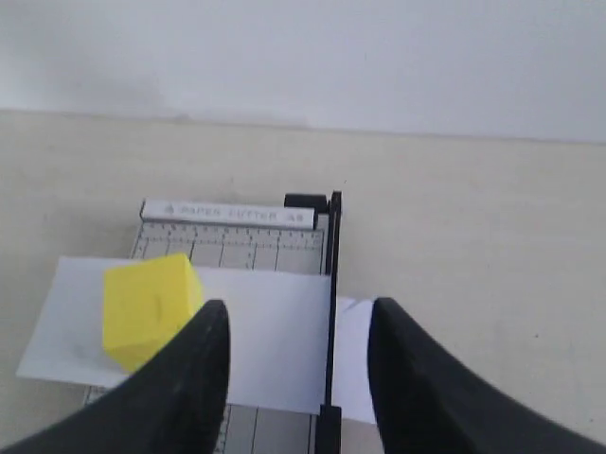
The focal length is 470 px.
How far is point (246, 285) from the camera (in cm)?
39.7
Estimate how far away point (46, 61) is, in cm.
50.3
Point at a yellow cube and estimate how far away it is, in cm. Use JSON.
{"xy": [152, 297], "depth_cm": 33.1}
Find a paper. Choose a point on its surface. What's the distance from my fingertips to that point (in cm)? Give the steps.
Where the fingertips would meet: at (299, 330), depth ≈ 12.0 cm
Paper: at (350, 378), depth ≈ 35.8 cm
Forward = object depth - fingertip depth = 35.8 - 12.0 = 23.8 cm
Right of the fingertips ≈ 3.8 cm
Down from the fingertips ≈ 10.0 cm
Straight-line distance = √(forward² + right² + down²) = √(23.8² + 3.8² + 10.0²) = 26.1 cm
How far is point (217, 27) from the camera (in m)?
0.433
